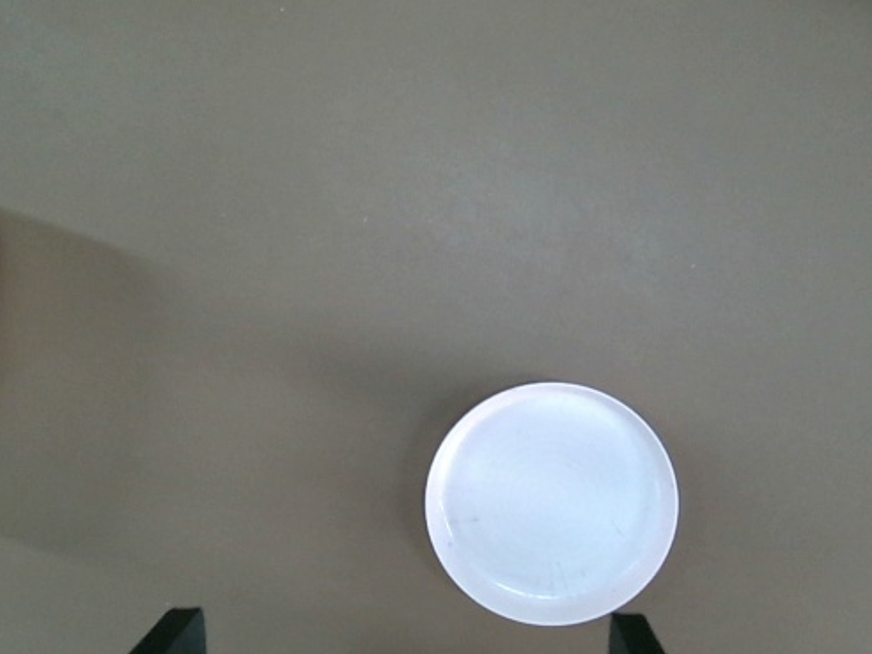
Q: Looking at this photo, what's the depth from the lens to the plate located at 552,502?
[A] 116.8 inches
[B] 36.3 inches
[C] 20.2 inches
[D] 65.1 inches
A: C
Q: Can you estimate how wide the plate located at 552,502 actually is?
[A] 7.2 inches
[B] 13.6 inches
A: A
